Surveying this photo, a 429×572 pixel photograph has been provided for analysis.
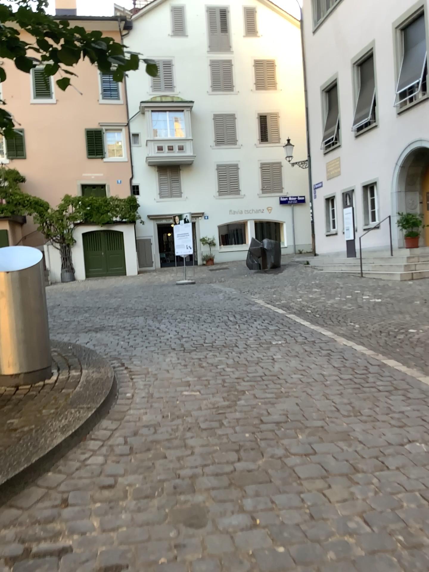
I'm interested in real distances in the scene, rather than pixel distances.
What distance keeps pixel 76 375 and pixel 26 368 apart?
0.41 metres

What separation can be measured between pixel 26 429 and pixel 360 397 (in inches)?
97.9

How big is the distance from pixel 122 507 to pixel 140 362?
2568 millimetres

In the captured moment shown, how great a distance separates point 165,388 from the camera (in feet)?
13.2

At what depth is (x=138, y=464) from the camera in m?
2.70

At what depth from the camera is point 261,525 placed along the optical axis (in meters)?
2.12

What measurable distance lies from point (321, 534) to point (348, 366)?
2785mm

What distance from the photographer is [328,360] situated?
16.2 ft

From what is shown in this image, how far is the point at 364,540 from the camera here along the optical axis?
2.01 meters

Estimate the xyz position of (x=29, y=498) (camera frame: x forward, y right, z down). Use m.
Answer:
(2.32, -0.91, 1.07)

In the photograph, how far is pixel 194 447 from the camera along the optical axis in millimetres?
2918

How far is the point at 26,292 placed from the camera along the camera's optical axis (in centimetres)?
403

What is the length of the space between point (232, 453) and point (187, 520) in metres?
0.71

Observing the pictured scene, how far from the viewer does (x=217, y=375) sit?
439 cm

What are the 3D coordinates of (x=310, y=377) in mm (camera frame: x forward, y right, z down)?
(4316, 886, 893)

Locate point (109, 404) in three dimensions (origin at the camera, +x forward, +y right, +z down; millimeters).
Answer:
(3578, -787, 944)

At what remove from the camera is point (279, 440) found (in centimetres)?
301
